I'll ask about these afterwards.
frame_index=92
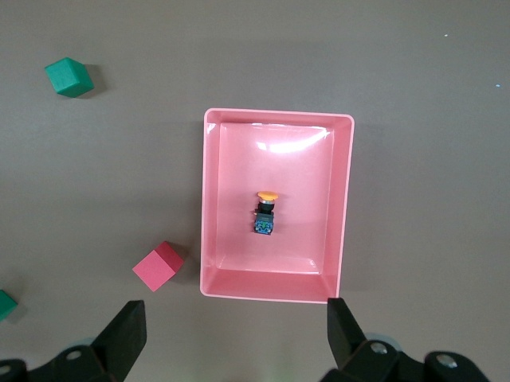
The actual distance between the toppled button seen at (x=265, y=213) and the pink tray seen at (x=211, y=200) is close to 10 cm.
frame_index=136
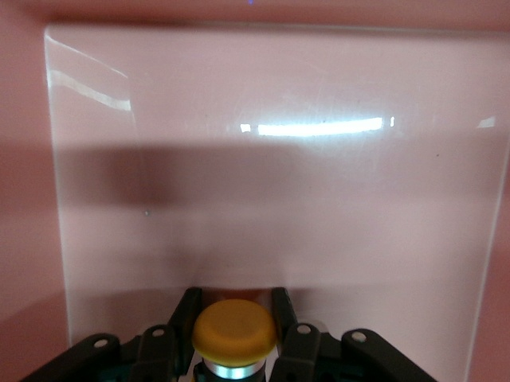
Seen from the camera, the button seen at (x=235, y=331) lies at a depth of 13 cm.
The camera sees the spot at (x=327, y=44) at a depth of 13 cm.
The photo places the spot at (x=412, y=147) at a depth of 14 cm.
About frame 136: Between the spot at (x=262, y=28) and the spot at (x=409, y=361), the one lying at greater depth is the spot at (x=262, y=28).
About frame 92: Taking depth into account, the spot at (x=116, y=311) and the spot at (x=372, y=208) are 58 cm apart.
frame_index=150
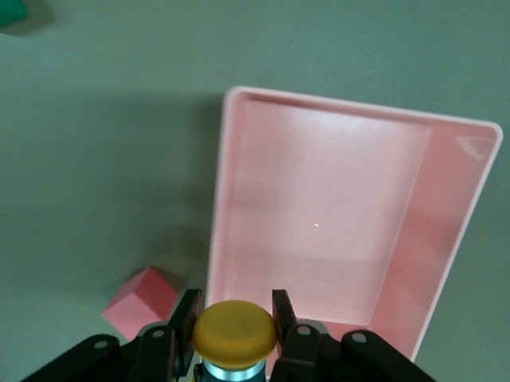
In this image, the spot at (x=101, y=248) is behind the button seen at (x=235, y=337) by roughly 30 cm.
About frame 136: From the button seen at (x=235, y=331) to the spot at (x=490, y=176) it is 14 cm.
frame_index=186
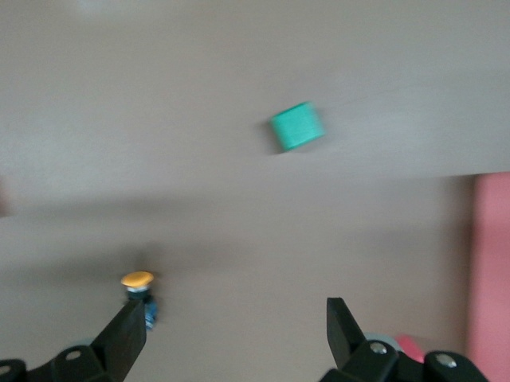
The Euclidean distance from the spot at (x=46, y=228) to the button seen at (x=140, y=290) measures 17 cm.
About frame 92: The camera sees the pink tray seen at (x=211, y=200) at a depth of 57 cm.
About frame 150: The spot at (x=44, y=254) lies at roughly 44 cm from the camera.
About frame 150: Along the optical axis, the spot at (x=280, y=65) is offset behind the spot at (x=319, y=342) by 23 cm.
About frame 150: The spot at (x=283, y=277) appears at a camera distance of 43 cm.
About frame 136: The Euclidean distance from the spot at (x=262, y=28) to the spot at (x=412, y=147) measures 9 cm.
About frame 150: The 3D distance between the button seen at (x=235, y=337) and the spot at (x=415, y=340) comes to 30 cm.
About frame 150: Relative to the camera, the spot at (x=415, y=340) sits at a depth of 34 cm.
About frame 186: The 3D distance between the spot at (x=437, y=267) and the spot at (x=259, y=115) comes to 35 cm.
